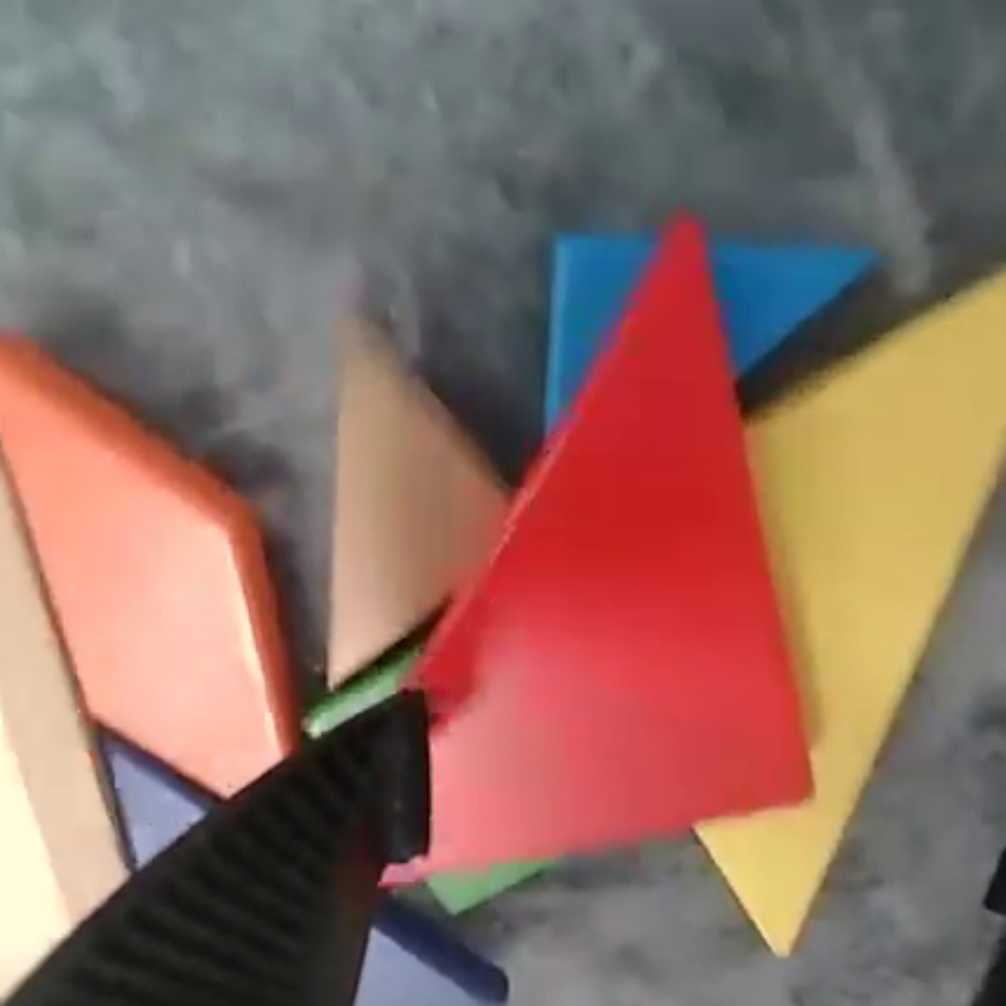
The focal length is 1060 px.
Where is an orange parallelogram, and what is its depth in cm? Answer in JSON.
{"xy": [139, 563], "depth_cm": 13.4}
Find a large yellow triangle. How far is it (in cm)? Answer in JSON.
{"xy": [889, 514], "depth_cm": 12.2}
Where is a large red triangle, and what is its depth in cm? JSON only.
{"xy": [622, 608], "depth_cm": 12.4}
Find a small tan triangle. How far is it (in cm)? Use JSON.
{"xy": [397, 484], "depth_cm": 13.0}
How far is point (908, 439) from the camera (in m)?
0.12
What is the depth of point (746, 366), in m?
0.12
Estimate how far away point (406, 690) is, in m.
0.13
